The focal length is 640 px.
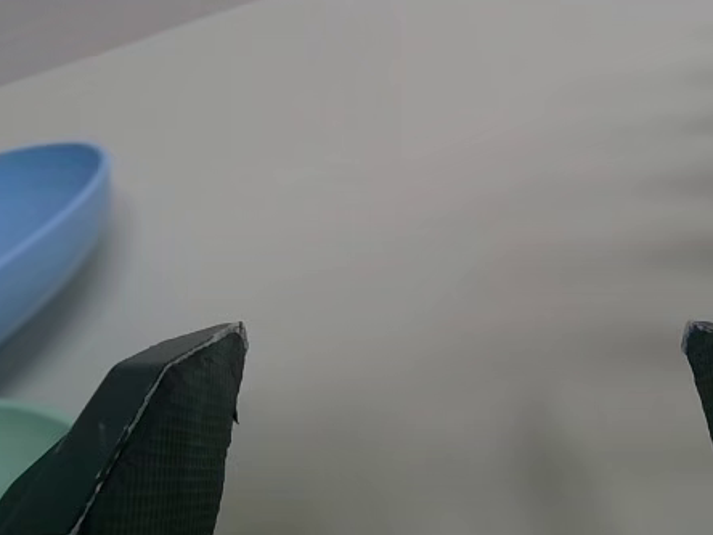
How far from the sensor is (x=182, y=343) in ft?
0.294

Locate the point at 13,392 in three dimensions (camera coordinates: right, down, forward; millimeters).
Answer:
(-102, 38, 194)

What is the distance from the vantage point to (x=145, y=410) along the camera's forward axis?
6.8 cm

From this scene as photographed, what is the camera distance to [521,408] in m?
0.147

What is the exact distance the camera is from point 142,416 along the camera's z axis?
0.222ft

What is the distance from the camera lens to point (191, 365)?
83 mm

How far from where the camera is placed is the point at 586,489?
0.404ft

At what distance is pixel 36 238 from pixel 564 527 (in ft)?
0.501

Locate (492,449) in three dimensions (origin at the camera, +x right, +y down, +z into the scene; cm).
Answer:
(3.1, 4.1, 14.1)

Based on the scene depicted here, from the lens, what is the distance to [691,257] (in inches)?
7.12

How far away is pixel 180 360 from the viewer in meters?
0.079

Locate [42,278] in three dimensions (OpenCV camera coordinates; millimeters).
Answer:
(-89, 3, 187)

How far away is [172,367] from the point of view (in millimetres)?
77
